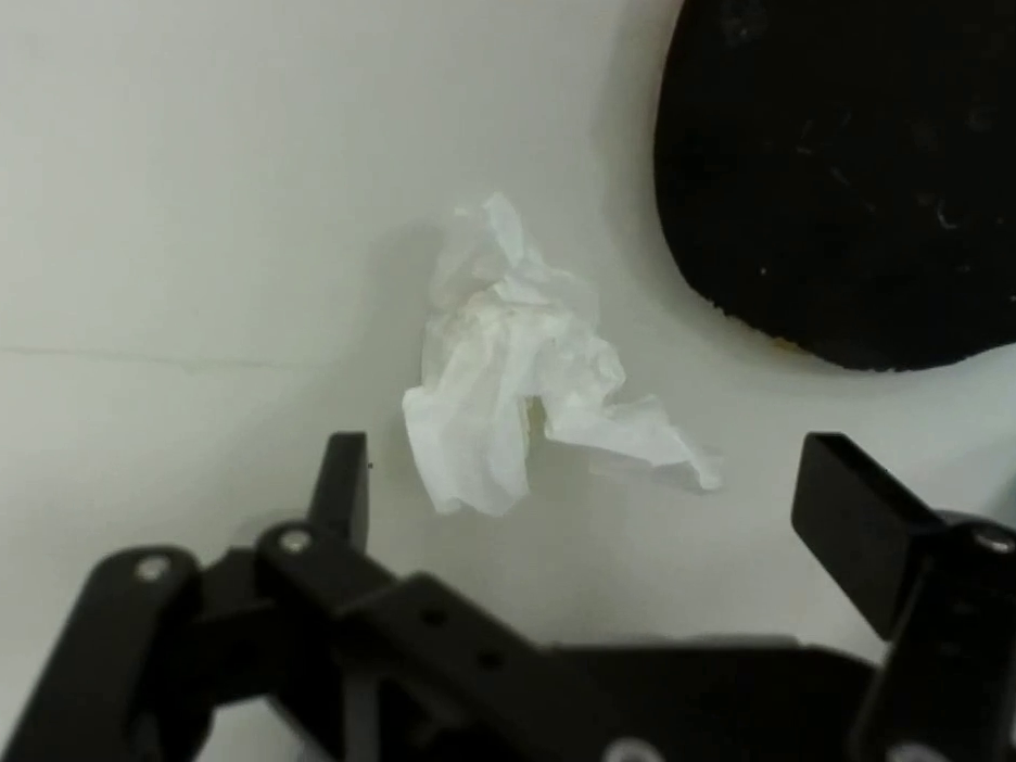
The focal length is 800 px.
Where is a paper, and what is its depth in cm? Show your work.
Pixel: (518, 353)
Edges: (417, 465), (601, 339)
Size in pixels = √((601 - 417)² + (465 - 339)²) = 223 px
Actual size ≈ 5.7 cm
Depth = focal length × actual size / size in pixels = 800 × 5.7 / 223 = 20.4 cm
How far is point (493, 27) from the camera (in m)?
0.198
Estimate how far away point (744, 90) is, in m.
0.195
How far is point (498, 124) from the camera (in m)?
0.208
